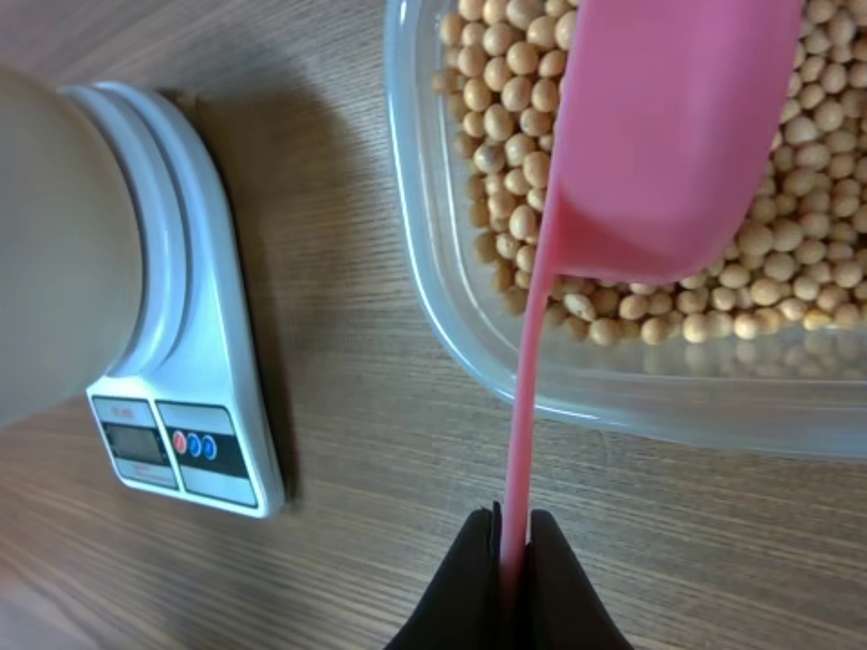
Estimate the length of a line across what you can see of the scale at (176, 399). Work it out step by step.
Actual size ≈ 21.4 cm
Opposite edges: (117, 84), (197, 503)
Size in the image = √((197 - 117)² + (503 - 84)²) = 427 px
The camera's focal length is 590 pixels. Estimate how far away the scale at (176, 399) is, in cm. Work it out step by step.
Depth = focal length × actual size / size in the image = 590 × 21.4 / 427 = 29.6 cm
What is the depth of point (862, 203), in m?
0.122
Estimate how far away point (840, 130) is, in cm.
12.0
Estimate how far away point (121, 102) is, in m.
0.261
